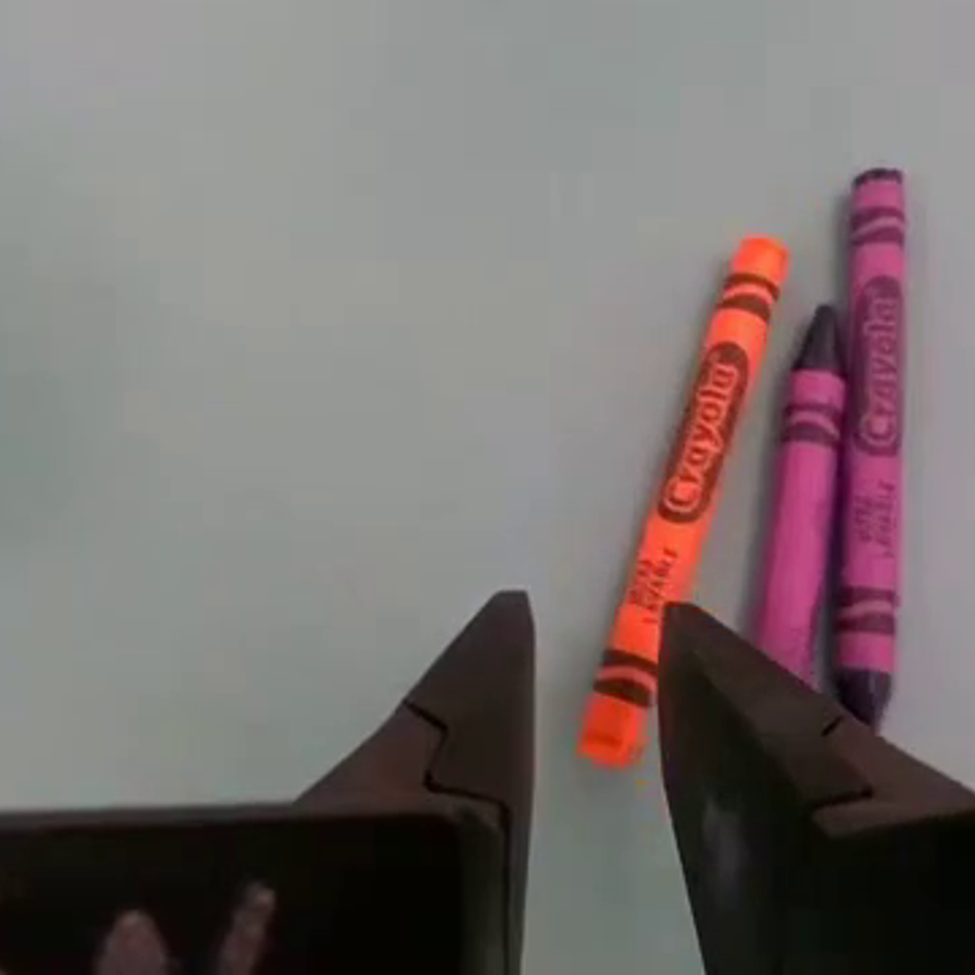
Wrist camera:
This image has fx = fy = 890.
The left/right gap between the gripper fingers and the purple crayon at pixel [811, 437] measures 3.1 centimetres to the right.
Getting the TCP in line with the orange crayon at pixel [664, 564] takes 0.9 centimetres to the right and 0.4 centimetres up.
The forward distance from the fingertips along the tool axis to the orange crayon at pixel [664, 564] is 1.4 centimetres.
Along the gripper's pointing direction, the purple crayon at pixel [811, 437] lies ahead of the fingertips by 2.4 centimetres.
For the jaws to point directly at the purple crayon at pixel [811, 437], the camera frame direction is up.
